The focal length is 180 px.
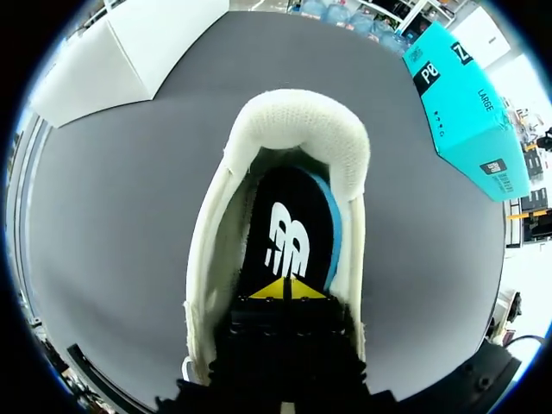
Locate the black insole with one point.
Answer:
[288,224]

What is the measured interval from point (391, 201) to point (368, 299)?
0.108 meters

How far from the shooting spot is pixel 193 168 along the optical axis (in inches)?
5.76

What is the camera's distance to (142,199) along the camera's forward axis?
134mm

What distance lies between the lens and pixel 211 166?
0.149 m

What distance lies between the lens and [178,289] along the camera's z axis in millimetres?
132

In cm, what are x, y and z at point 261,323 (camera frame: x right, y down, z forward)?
(-1.1, 4.6, 6.5)

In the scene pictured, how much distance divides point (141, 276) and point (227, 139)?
159 mm

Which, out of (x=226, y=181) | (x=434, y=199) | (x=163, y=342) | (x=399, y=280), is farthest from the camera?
(x=434, y=199)

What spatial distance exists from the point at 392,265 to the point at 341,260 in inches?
5.27

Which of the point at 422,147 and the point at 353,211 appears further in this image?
the point at 422,147

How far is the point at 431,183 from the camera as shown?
0.194 metres

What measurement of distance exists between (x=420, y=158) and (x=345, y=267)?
22.3cm

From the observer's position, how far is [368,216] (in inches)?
6.65

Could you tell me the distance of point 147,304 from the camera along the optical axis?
0.122 metres

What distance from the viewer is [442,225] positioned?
19.1 centimetres

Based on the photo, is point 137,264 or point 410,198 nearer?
point 137,264

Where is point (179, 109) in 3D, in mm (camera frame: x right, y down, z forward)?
(-119, -114, 149)

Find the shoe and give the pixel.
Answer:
(297, 130)
